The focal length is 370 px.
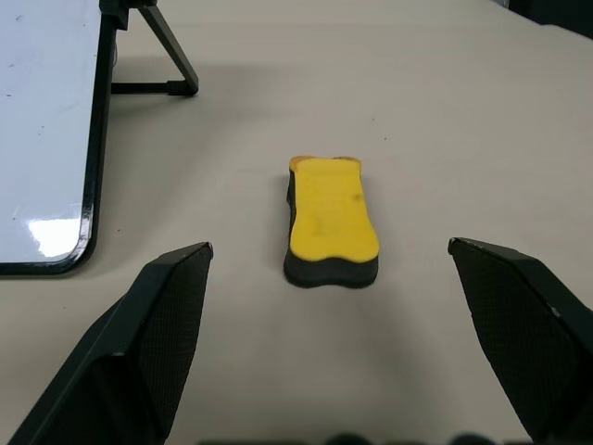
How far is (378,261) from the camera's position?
0.157 m

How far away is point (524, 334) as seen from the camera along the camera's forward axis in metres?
0.070

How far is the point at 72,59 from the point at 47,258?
9.1 cm

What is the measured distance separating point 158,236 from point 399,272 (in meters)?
0.106

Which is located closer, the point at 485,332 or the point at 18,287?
the point at 485,332

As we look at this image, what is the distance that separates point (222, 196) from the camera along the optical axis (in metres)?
0.182

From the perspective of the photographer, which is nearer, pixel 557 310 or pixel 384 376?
pixel 557 310

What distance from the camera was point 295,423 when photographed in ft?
0.349

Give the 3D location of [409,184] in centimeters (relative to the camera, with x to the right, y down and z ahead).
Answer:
(6.1, -2.0, 19.1)

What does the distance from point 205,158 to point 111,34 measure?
0.235 feet

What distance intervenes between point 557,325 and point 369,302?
3.25 inches

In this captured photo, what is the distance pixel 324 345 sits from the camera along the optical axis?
12.7 cm

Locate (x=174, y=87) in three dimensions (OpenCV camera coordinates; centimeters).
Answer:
(-7.7, -8.8, 23.7)

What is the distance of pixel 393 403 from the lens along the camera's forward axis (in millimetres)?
110

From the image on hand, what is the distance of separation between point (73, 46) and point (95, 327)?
15.7 centimetres

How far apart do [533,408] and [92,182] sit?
161 mm

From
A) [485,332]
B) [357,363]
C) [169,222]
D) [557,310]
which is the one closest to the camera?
[557,310]

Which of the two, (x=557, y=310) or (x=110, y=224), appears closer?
(x=557, y=310)

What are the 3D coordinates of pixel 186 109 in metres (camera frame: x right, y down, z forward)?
(-0.066, -0.071, 0.229)

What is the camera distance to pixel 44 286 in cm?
14.3

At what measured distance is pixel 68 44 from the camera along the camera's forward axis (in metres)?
0.166

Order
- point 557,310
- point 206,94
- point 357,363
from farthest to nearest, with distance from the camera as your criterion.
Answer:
point 206,94, point 357,363, point 557,310

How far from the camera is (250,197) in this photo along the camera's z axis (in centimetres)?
18.2
